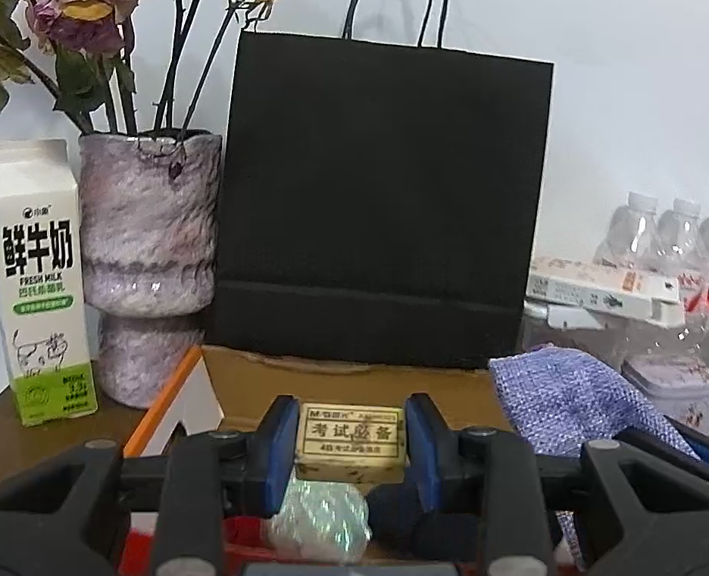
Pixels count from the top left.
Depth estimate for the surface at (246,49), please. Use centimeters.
around 40.3 cm
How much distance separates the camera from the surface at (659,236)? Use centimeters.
around 55.6 cm
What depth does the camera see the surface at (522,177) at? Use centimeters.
around 41.8 cm
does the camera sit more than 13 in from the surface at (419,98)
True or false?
true
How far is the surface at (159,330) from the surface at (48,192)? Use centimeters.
around 14.9 cm
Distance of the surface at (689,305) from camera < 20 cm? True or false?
false
